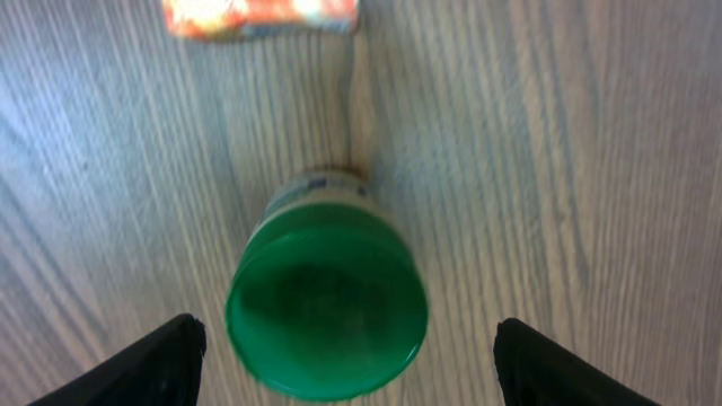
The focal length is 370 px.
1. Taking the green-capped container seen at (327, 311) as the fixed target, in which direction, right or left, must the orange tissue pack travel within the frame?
Right.
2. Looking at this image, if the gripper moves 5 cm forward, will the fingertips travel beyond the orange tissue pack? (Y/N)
N.
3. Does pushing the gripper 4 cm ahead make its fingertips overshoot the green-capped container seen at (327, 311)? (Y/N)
Y.
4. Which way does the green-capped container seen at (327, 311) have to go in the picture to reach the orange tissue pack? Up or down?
Up.
